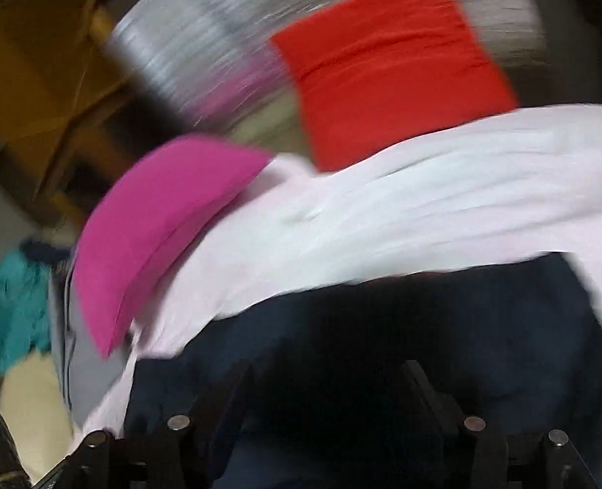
Let me know the depth of pixel (x=465, y=295). About 5.9 inches
How far into the scene is pixel (x=480, y=379), counting from the camera? About 4.7 inches
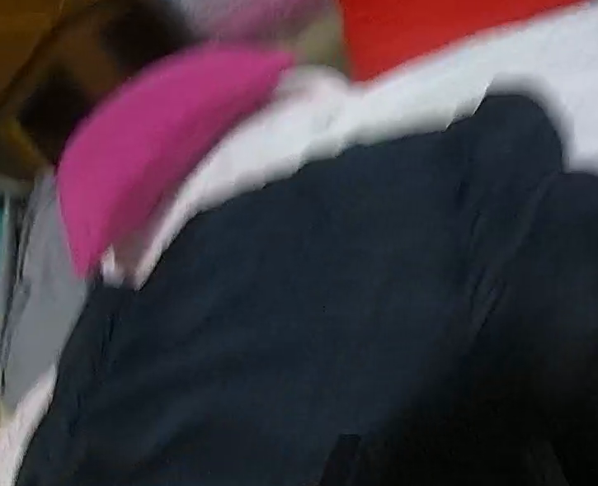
Let me know the depth of pixel (x=101, y=180). About 23.8 inches
How far into the scene is pixel (x=510, y=401), counting from the camera? About 6.3 inches
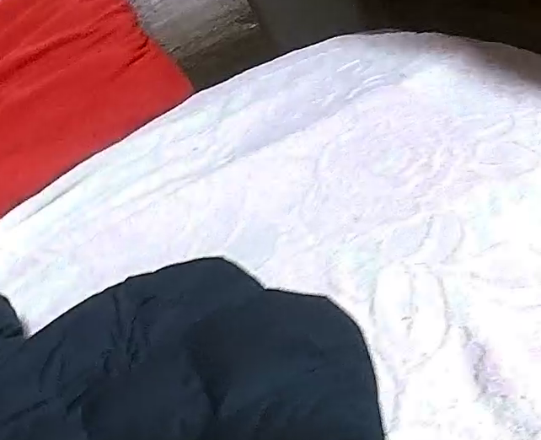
Let me know the depth of pixel (x=505, y=432). About 6.8 inches
How far into the scene is pixel (x=411, y=421), counting from the camera? About 7.6 inches
